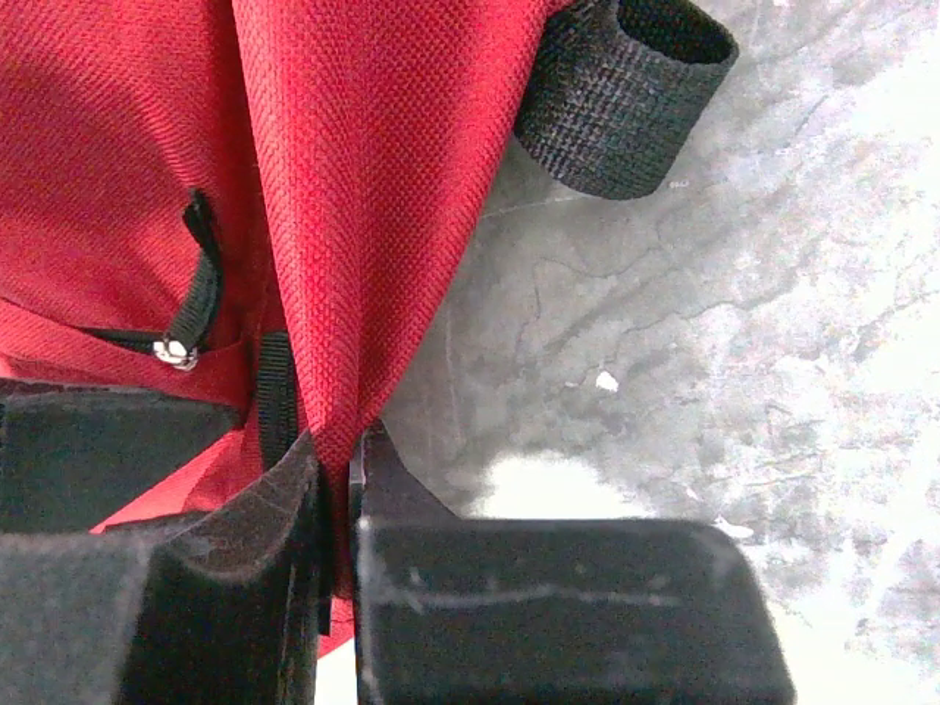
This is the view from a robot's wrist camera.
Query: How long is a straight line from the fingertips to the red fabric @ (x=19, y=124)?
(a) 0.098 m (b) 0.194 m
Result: a
